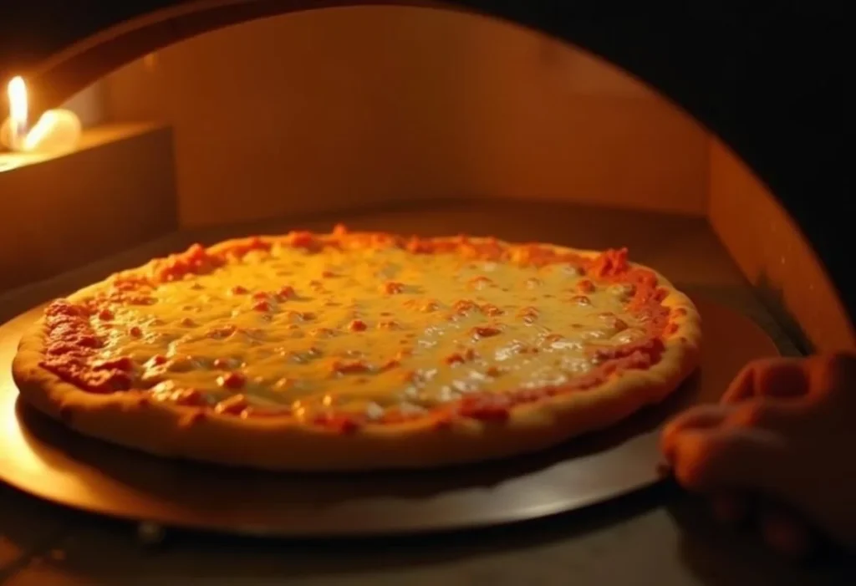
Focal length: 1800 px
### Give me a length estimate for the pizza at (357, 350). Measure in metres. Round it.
0.32 m.

